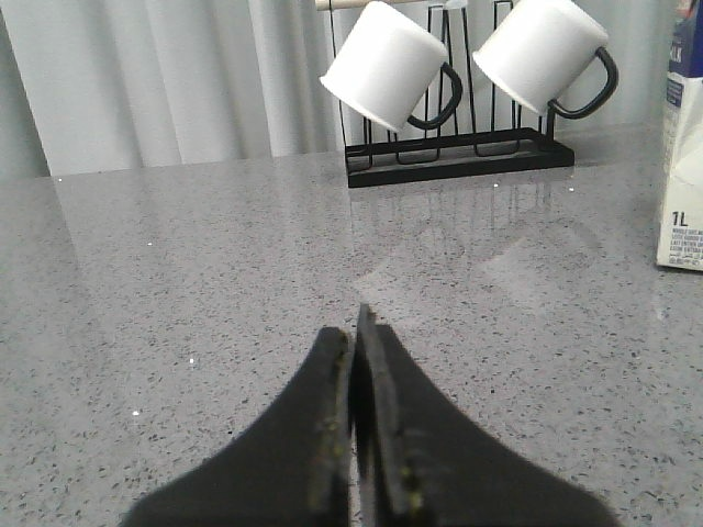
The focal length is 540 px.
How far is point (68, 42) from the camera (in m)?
0.64
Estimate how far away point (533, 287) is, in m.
0.33
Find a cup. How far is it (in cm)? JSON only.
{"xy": [385, 68], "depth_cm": 47.1}
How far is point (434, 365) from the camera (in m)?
0.26
